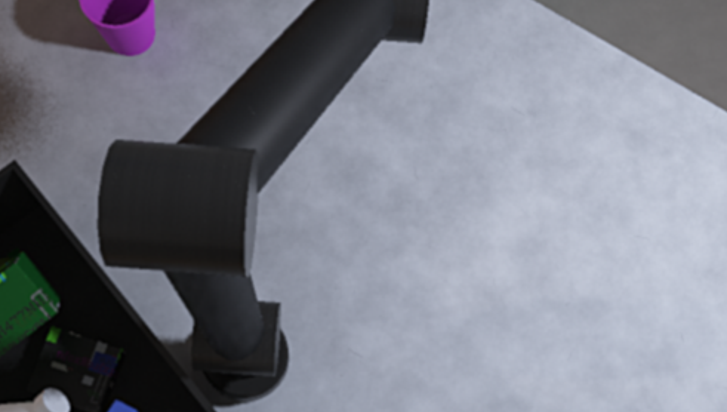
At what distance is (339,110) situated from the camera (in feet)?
3.921

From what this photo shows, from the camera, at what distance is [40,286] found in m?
0.982

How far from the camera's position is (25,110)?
117.3 centimetres

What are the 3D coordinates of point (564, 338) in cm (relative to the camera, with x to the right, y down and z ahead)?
(23.4, 15.5, 111.3)

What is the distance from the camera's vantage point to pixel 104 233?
1.728 ft

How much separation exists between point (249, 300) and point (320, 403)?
360 millimetres

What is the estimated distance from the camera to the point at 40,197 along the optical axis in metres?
1.011

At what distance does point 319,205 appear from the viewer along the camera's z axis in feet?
3.780

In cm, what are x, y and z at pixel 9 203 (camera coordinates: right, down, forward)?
(-40.4, -0.3, 107.4)

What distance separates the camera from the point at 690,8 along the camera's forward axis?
2.314 m

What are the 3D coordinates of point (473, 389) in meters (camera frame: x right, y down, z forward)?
(0.125, 0.210, 1.088)

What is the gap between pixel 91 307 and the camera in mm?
1093

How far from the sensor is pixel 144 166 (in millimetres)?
531
